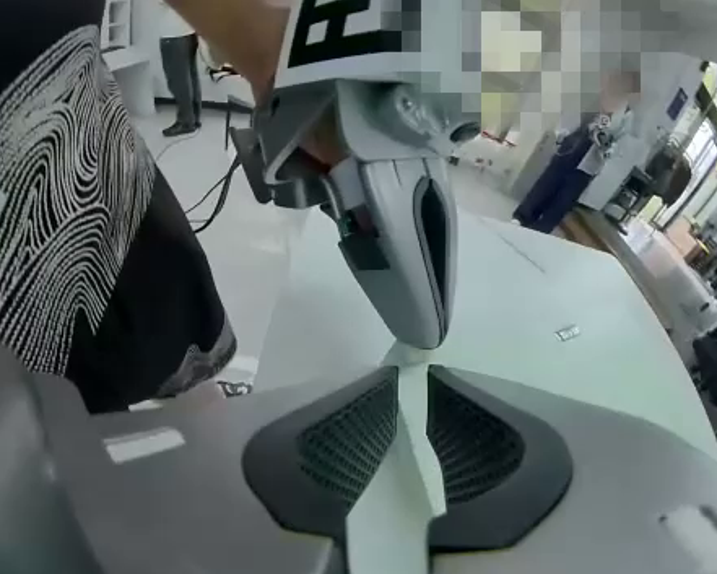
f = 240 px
Measured point to point, the surface at (626, 169) and the surface at (499, 169) are 1.69 m apart.
The camera sees the surface at (365, 360) at a depth of 0.20 m.
The distance from the camera to the surface at (486, 213) exceeds that to the surface at (343, 278) by 1.65 m.
The distance from the camera to the surface at (499, 169) exceeds that to the surface at (519, 264) by 1.95 m.
From the look of it, the surface at (626, 169) is 1.63 m from the camera.
Seen from the camera, the surface at (208, 135) lies at a depth of 2.08 m.
